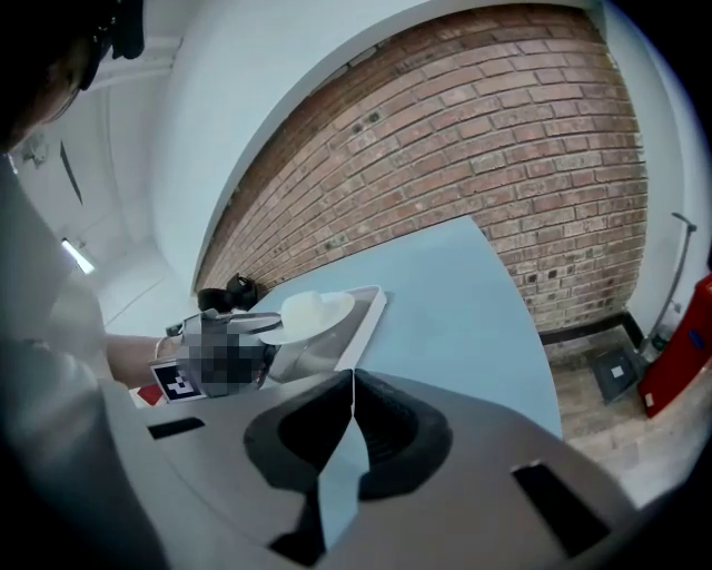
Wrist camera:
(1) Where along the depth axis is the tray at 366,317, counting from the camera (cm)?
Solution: 25.2 cm
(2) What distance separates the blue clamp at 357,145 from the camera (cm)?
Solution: I can't spot any blue clamp.
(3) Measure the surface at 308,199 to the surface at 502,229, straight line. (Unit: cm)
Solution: 80.7 cm
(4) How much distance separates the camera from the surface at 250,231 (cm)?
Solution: 100.4 cm
